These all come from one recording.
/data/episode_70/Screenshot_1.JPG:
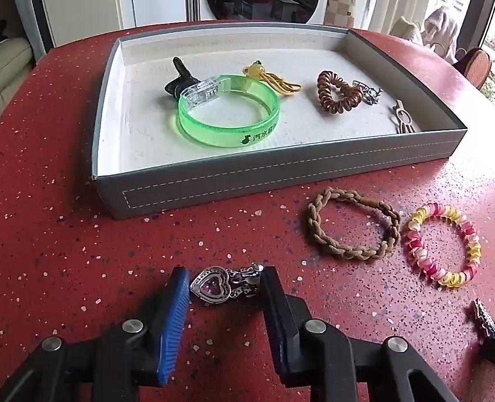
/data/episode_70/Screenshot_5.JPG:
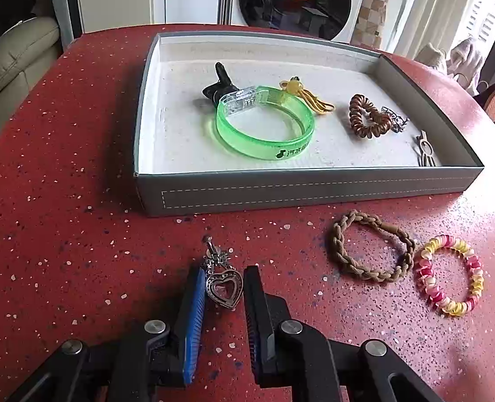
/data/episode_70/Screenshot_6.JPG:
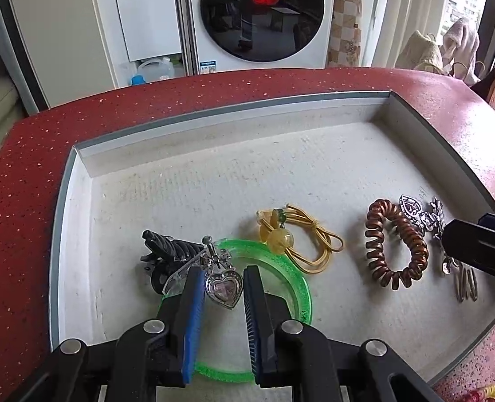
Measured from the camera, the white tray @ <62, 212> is 138 millimetres away.
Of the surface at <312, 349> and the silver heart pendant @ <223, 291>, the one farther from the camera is the silver heart pendant @ <223, 291>.
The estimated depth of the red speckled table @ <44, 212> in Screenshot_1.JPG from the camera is 144 millimetres.
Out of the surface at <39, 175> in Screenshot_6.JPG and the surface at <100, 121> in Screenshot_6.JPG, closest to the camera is the surface at <39, 175> in Screenshot_6.JPG.
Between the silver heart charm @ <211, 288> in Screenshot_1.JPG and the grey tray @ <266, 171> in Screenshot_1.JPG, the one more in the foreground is the silver heart charm.
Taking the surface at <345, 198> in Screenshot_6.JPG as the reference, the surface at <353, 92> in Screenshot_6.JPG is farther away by 34 millimetres.
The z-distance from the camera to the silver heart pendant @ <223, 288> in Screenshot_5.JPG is 130 millimetres.
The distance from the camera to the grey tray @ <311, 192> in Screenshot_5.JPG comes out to 158 millimetres.
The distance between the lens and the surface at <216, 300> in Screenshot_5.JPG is 125 millimetres.
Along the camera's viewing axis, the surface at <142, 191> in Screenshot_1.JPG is 130 millimetres out.
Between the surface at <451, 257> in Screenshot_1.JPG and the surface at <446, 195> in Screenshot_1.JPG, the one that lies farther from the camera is the surface at <446, 195> in Screenshot_1.JPG.
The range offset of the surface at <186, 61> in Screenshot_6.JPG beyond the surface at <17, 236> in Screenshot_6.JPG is 714 millimetres.
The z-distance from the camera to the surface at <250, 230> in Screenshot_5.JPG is 157 millimetres.
